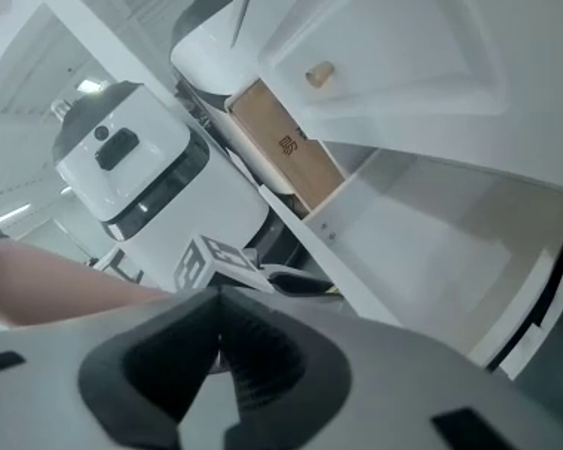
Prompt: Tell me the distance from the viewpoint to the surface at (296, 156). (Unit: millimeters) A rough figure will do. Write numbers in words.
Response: Five hundred fifteen millimetres

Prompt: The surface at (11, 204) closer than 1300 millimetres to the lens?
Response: Nope

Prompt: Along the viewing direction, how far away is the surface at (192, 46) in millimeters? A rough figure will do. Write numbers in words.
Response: Five hundred seventy-two millimetres

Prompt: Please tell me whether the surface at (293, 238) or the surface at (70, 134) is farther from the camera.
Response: The surface at (293, 238)

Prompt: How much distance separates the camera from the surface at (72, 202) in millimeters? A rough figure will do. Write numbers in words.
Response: Four thousand four hundred eight millimetres

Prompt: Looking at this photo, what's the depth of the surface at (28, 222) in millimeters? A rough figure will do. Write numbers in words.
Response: Three thousand five hundred fifty-eight millimetres

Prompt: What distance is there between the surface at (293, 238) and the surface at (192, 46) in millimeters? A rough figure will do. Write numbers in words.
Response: Eight hundred nineteen millimetres

